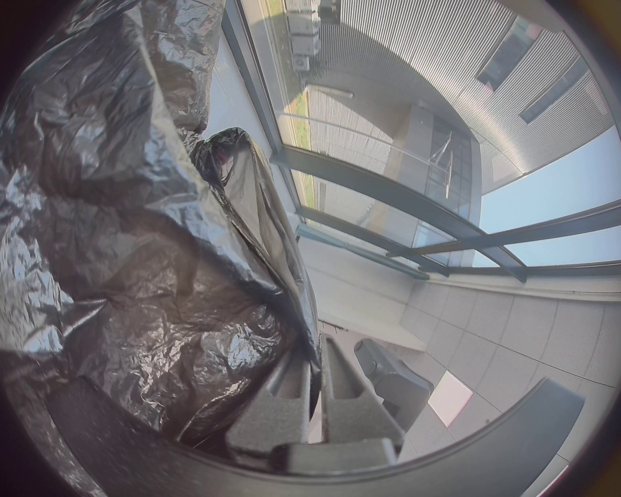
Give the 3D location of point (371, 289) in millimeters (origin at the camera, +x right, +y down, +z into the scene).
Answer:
(1443, 954, 3745)

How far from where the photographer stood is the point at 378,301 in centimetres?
372.6

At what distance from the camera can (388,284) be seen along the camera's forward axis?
12.424 feet

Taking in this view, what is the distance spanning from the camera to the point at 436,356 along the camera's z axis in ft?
7.040

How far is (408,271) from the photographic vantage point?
3.508 metres

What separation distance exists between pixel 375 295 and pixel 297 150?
11.820 feet

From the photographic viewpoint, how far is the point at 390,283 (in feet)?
12.445

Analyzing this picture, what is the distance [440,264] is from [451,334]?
133.7cm

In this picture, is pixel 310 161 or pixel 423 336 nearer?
pixel 310 161

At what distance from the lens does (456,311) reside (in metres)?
2.196

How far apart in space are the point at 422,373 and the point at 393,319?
1581 mm

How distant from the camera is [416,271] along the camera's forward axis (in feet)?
11.520

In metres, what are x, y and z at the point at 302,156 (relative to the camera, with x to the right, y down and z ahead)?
(-0.052, -0.651, 1.088)

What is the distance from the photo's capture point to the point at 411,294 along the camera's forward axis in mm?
3771

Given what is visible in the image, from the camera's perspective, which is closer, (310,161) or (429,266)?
(310,161)

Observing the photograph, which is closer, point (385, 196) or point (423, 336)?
point (385, 196)

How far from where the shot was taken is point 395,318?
3706 mm

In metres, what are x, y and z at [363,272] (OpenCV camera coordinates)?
(1.224, 0.560, 3.775)

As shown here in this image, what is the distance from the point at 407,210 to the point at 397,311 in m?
3.459

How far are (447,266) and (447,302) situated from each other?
29.00 inches

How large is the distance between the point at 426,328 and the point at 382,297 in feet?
4.124
